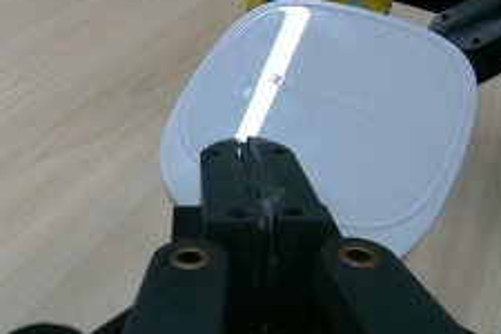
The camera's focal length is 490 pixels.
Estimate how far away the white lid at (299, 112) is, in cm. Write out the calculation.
Actual size ≈ 8.2 cm
Endpoints: (188, 88), (464, 150)
Size in pixels = √((464 − 188)² + (150 − 88)²) = 283 px
Depth = focal length × actual size ÷ size in pixels = 490 × 8.2 ÷ 283 = 14.2 cm
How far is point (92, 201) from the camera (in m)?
0.264
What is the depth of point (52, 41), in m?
0.385
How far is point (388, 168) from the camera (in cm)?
12.0
